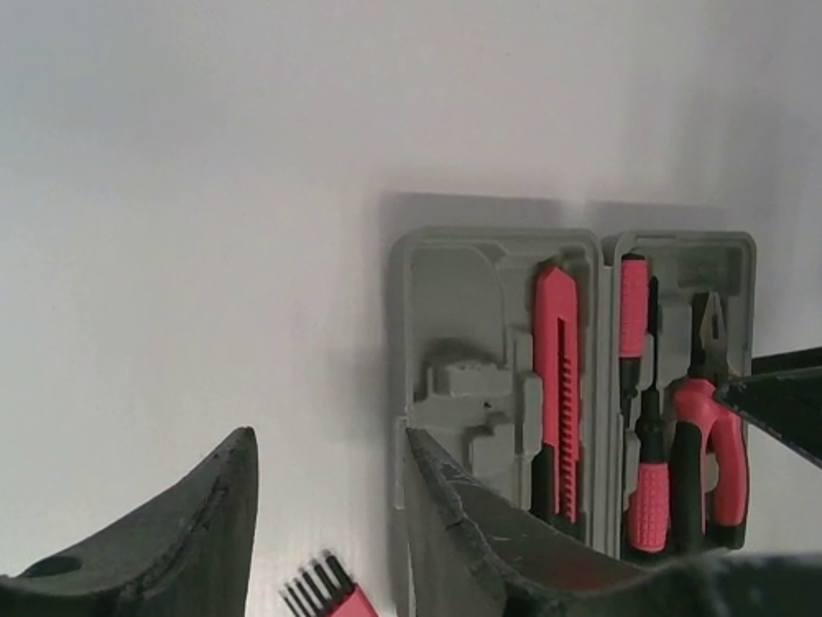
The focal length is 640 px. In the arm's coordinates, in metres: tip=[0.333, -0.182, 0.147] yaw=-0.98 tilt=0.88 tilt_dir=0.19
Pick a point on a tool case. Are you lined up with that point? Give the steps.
Tool case: pixel (462, 283)
Going straight down, the gripper lands at: (196, 387)
Offset right in the picture ≈ 0.131 m
Offset up in the picture ≈ 0.045 m
Picture right, in the arm's axes = (cos(yaw), sin(yaw)) = (cos(-0.98), sin(-0.98)) = (0.557, -0.830)
Picture up, in the arm's axes = (-sin(yaw), cos(yaw)) = (0.830, 0.557)
Move = offset right * picture right + offset up * picture up = 0.131 * (0.557, -0.830) + 0.045 * (0.830, 0.557) = (0.110, -0.084) m
Target = tip + move = (0.333, -0.182) + (0.110, -0.084) = (0.443, -0.266) m
Length of the move = sqrt(0.110^2 + (-0.084)^2) = 0.138 m
Lined up (within 0.02 m)? 0.138 >= 0.02, so no
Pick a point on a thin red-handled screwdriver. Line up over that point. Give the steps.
Thin red-handled screwdriver: pixel (650, 504)
Going straight down, the gripper lands at: (196, 387)
Offset right in the picture ≈ 0.254 m
Offset up in the picture ≈ -0.081 m
Picture right, in the arm's axes = (cos(yaw), sin(yaw)) = (cos(-0.98), sin(-0.98)) = (0.557, -0.830)
Picture up, in the arm's axes = (-sin(yaw), cos(yaw)) = (0.830, 0.557)
Move = offset right * picture right + offset up * picture up = 0.254 * (0.557, -0.830) + (-0.081) * (0.830, 0.557) = (0.074, -0.256) m
Target = tip + move = (0.333, -0.182) + (0.074, -0.256) = (0.407, -0.438) m
Length of the move = sqrt(0.074^2 + (-0.256)^2) = 0.266 m
Lined up before the move (within 0.02 m)? 0.266 >= 0.02, so no
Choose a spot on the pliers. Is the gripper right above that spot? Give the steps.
Pliers: pixel (707, 426)
Going straight down, the gripper lands at: (196, 387)
Offset right in the picture ≈ 0.291 m
Offset up in the picture ≈ -0.038 m
Picture right, in the arm's axes = (cos(yaw), sin(yaw)) = (cos(-0.98), sin(-0.98)) = (0.557, -0.830)
Picture up, in the arm's axes = (-sin(yaw), cos(yaw)) = (0.830, 0.557)
Move = offset right * picture right + offset up * picture up = 0.291 * (0.557, -0.830) + (-0.038) * (0.830, 0.557) = (0.131, -0.263) m
Target = tip + move = (0.333, -0.182) + (0.131, -0.263) = (0.464, -0.445) m
Length of the move = sqrt(0.131^2 + (-0.263)^2) = 0.294 m
Lined up (within 0.02 m)? 0.294 >= 0.02, so no
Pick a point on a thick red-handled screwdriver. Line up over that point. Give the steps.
Thick red-handled screwdriver: pixel (635, 265)
Going straight down, the gripper lands at: (196, 387)
Offset right in the picture ≈ 0.231 m
Offset up in the picture ≈ 0.054 m
Picture right, in the arm's axes = (cos(yaw), sin(yaw)) = (cos(-0.98), sin(-0.98)) = (0.557, -0.830)
Picture up, in the arm's axes = (-sin(yaw), cos(yaw)) = (0.830, 0.557)
Move = offset right * picture right + offset up * picture up = 0.231 * (0.557, -0.830) + 0.054 * (0.830, 0.557) = (0.173, -0.162) m
Target = tip + move = (0.333, -0.182) + (0.173, -0.162) = (0.506, -0.344) m
Length of the move = sqrt(0.173^2 + (-0.162)^2) = 0.237 m
Lined up before the move (within 0.02 m)? 0.237 >= 0.02, so no
